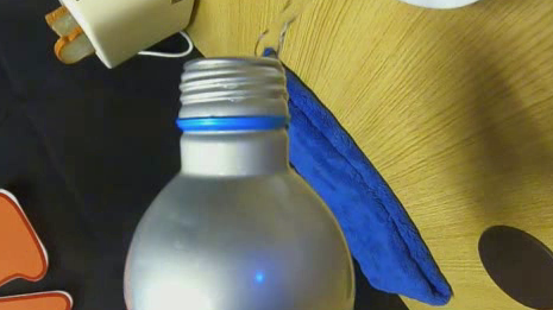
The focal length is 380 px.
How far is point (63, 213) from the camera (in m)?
0.474
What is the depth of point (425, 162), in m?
0.251
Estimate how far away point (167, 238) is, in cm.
8.3
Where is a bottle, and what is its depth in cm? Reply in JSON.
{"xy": [239, 260], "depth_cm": 7.6}
